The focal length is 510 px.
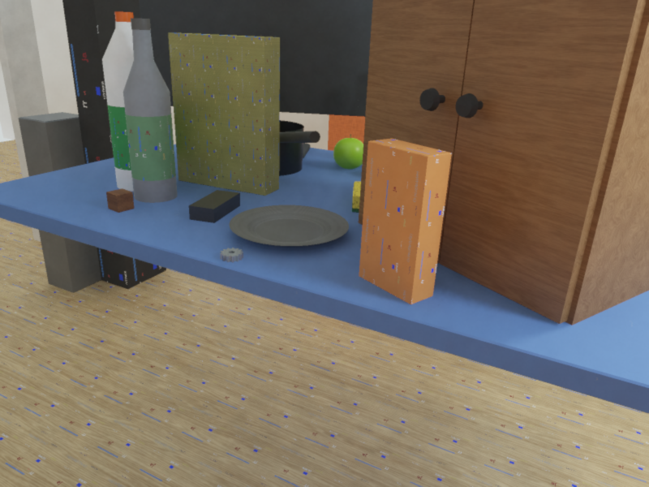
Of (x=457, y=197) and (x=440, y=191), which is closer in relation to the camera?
(x=440, y=191)

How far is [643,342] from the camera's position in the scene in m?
0.545

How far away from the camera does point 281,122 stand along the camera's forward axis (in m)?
1.223

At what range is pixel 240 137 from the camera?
3.142 feet

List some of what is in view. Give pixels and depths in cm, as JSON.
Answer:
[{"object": "box", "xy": [226, 110], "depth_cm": 95.1}, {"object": "plate", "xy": [289, 225], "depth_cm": 82.3}, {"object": "block", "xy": [214, 206], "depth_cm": 83.3}]

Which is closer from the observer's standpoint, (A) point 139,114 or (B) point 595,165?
(B) point 595,165

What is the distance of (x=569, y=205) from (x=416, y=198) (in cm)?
15.7

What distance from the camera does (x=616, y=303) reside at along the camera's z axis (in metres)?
0.619

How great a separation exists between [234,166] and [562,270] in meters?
0.632

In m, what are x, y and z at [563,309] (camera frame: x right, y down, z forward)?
(0.261, 0.072, 0.562)

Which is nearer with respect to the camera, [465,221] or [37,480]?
[465,221]

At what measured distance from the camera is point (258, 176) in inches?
38.18

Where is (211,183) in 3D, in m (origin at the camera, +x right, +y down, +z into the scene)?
(-0.224, -0.120, 1.021)

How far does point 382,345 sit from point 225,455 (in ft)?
2.381

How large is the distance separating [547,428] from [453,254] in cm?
108.9

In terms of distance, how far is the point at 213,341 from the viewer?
1860 mm

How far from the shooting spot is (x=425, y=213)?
1.846 ft

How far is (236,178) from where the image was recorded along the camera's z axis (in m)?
0.992
